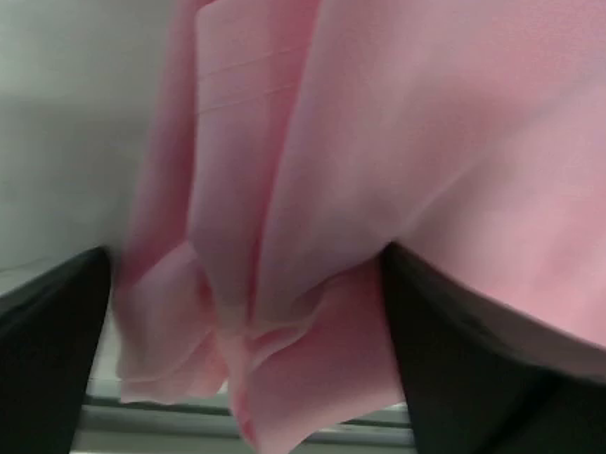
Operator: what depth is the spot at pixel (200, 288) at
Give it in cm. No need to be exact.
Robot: 14 centimeters
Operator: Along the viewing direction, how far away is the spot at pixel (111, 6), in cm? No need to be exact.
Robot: 11 centimeters
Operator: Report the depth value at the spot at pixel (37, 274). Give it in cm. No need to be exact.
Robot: 14 centimeters
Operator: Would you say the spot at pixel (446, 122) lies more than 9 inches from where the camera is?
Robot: No
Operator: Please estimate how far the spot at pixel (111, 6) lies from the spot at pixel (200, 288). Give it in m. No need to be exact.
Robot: 0.07 meters
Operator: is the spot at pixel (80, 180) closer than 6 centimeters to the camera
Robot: No
